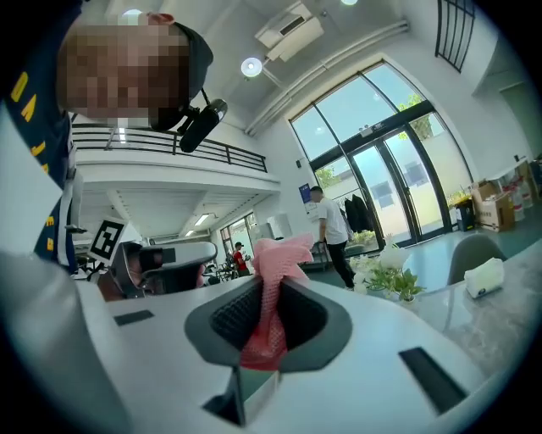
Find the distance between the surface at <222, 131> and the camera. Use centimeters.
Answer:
The surface at <222, 131> sits 345.8 cm from the camera.
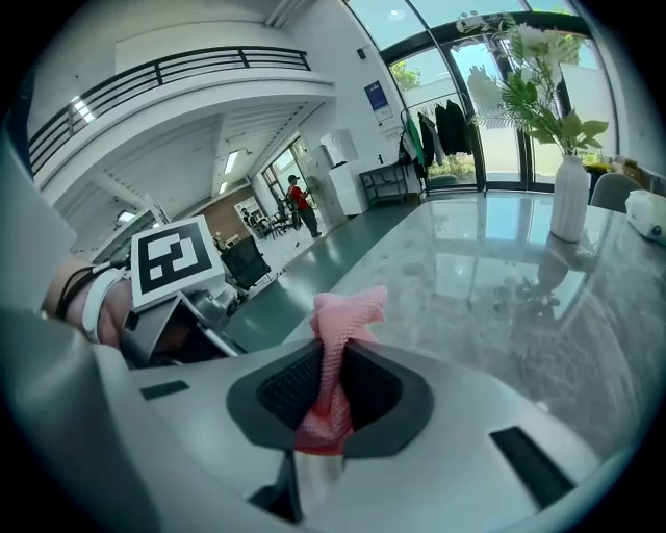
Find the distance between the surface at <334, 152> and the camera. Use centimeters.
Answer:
The surface at <334, 152> sits 279.7 cm from the camera.
